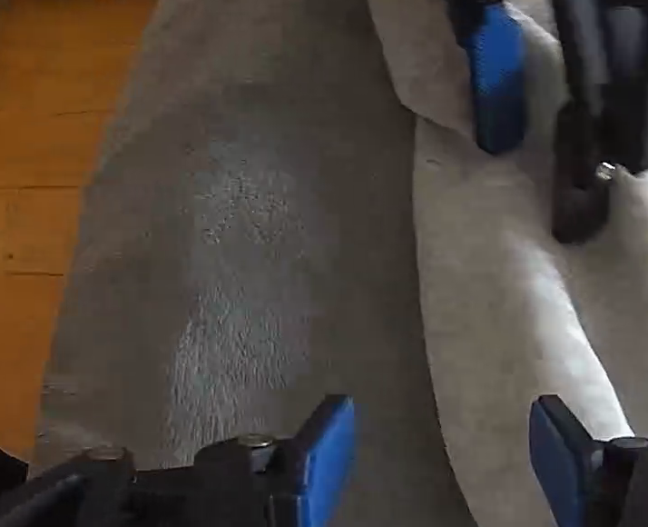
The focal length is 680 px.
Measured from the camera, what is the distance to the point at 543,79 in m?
0.19

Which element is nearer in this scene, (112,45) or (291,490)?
(291,490)

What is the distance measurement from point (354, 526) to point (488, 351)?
0.06 meters

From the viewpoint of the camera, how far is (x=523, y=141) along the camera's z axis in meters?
0.19

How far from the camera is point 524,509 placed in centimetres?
14.9

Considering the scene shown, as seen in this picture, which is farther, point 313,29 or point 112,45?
point 112,45

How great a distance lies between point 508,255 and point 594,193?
1.11 inches

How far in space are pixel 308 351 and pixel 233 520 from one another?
0.11 metres

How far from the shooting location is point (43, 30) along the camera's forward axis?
103.6 centimetres

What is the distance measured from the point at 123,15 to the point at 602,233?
1.00m

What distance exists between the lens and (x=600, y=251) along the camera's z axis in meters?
0.18

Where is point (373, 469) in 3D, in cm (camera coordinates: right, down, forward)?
(1.2, 5.2, 16.9)

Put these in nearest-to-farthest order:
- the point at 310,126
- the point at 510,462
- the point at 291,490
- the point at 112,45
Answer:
the point at 291,490, the point at 510,462, the point at 310,126, the point at 112,45

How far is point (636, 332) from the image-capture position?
0.539ft

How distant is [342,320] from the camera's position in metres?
0.19

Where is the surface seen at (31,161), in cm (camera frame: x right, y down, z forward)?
(-42.6, -14.5, 91.2)

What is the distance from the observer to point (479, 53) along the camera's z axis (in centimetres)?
17.6

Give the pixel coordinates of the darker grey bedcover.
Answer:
(246, 201)
